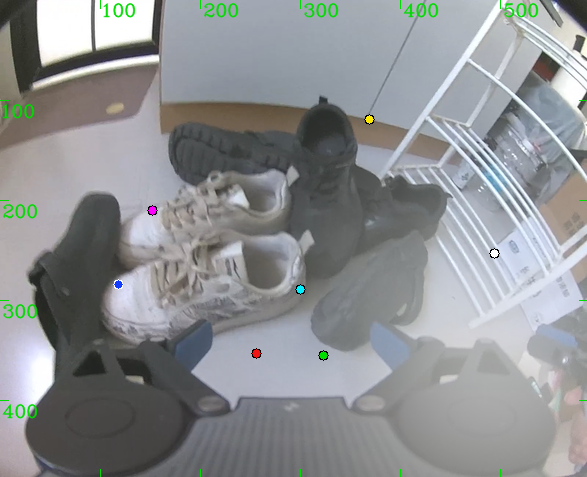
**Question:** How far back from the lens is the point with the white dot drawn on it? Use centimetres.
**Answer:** 54.8 cm, roughly.

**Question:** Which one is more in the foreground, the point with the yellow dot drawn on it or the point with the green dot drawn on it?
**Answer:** That's the point with the green dot drawn on it.

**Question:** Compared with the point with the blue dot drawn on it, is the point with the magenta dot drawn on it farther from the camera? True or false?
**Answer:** true

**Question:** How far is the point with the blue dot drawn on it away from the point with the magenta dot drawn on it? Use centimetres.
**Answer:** 10.6 cm or so.

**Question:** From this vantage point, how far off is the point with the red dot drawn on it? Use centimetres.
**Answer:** That's 31.8 cm.

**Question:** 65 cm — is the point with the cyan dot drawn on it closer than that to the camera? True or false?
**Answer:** true

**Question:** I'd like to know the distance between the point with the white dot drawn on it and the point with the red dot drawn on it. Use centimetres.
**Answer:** It's about 61.4 cm.

